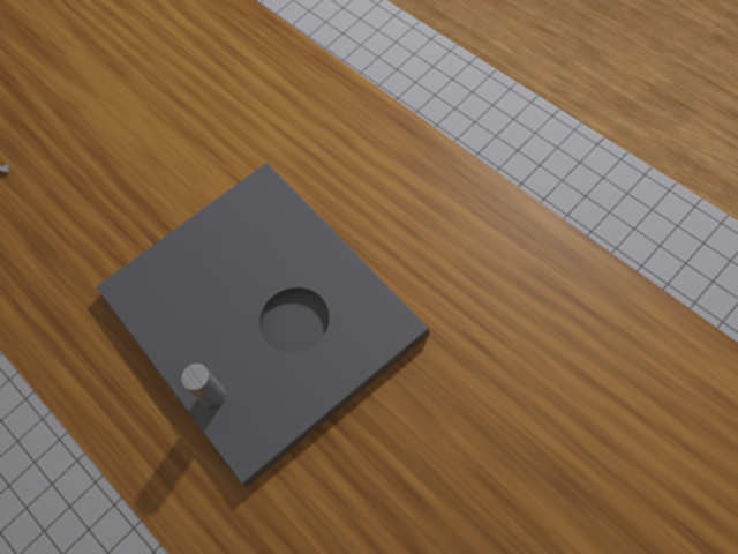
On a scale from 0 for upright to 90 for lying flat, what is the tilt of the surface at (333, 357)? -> About 90 degrees
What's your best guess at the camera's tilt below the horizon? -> About 63 degrees
